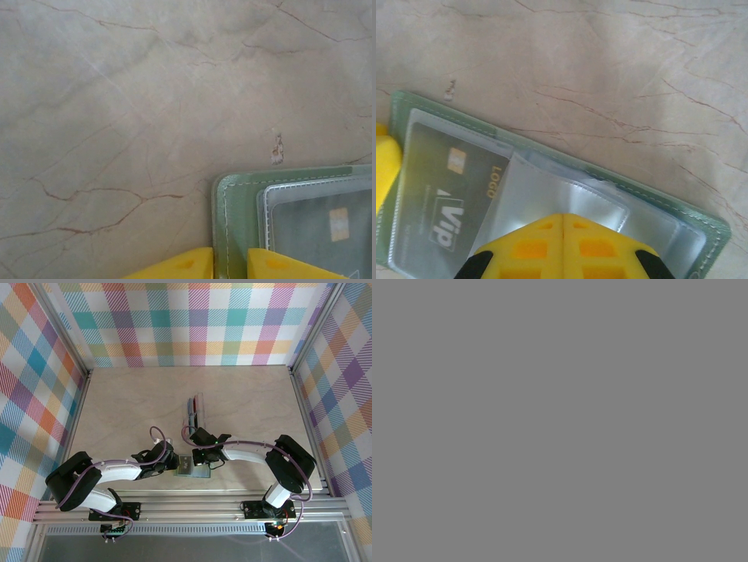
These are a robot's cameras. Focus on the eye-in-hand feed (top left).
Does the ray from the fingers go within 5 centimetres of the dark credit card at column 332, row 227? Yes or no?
yes
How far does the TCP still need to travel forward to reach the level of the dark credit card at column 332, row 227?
Around 2 centimetres forward.
